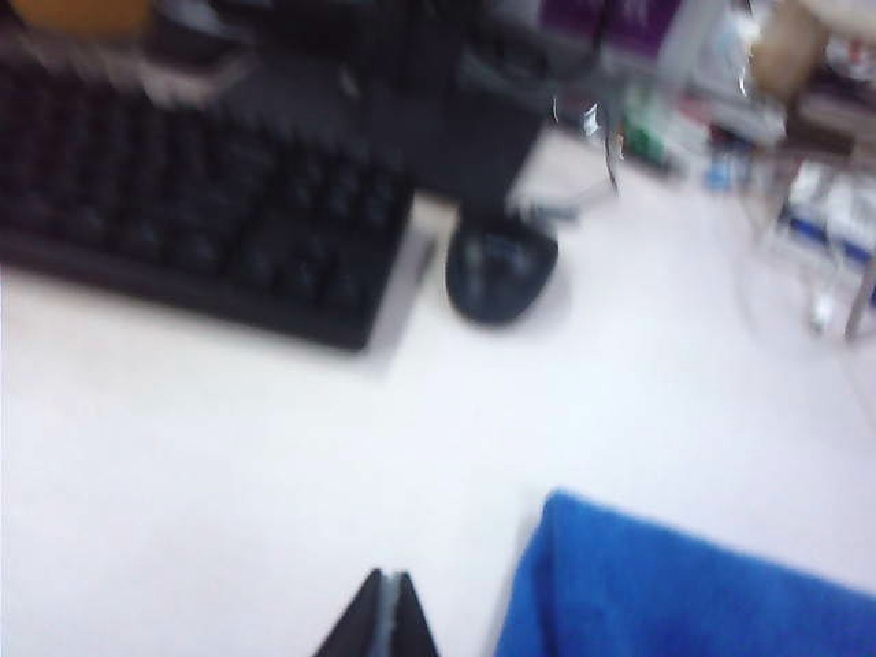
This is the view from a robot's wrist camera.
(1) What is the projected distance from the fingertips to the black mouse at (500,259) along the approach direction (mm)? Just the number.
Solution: 240
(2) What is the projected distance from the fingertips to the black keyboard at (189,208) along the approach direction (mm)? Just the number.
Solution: 215
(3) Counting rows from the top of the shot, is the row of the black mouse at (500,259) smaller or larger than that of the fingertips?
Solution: smaller
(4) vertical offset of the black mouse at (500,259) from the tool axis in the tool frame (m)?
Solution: 0.047 down
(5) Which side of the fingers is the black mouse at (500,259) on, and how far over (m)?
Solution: 0.034 right
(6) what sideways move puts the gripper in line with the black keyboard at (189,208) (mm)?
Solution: 114 left
